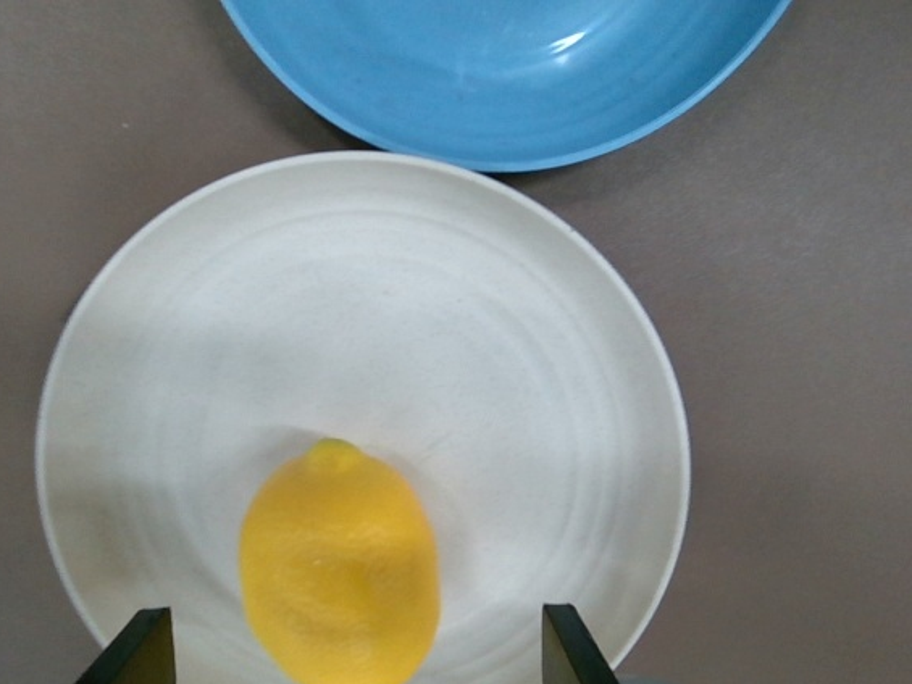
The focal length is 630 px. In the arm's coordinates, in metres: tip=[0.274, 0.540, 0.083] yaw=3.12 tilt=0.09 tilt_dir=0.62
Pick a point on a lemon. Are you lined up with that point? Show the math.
Lemon: at (336, 549)
Spot straight below the gripper: (369, 570)
Error right in the picture ~ -0.010 m
Error up in the picture ~ 0.007 m
Picture right, in the arm's axes = (cos(yaw), sin(yaw)) = (cos(3.12), sin(3.12)) = (-1.000, 0.022)
Picture up, in the arm's axes = (-sin(yaw), cos(yaw)) = (-0.022, -1.000)
Move = error right * picture right + error up * picture up = -0.010 * (-1.000, 0.022) + 0.007 * (-0.022, -1.000) = (0.010, -0.007) m
Target = tip + move = (0.274, 0.540) + (0.010, -0.007) = (0.284, 0.533) m
Distance to move = sqrt(0.010**2 + (-0.007)**2) = 0.012 m
Lined up (within 0.02 m)? 0.012 < 0.02, so yes
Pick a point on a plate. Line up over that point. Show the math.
Plate: at (386, 302)
Spot straight below the gripper: (369, 570)
Error right in the picture ~ 0.002 m
Error up in the picture ~ 0.080 m
Picture right, in the arm's axes = (cos(yaw), sin(yaw)) = (cos(3.12), sin(3.12)) = (-1.000, 0.022)
Picture up, in the arm's axes = (-sin(yaw), cos(yaw)) = (-0.022, -1.000)
Move = error right * picture right + error up * picture up = 0.002 * (-1.000, 0.022) + 0.080 * (-0.022, -1.000) = (-0.004, -0.080) m
Target = tip + move = (0.274, 0.540) + (-0.004, -0.080) = (0.270, 0.460) m
Distance to move = sqrt((-0.004)**2 + (-0.080)**2) = 0.080 m
Lined up before moving (within 0.02 m)? 0.080 >= 0.02, so no
